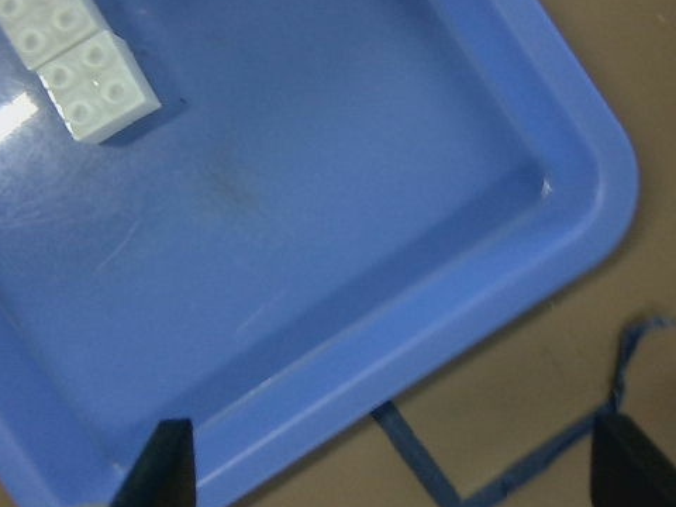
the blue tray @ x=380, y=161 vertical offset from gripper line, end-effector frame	up 0.06 m
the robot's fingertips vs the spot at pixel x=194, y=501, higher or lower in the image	higher
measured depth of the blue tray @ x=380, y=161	0.27 m
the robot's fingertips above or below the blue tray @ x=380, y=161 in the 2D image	below
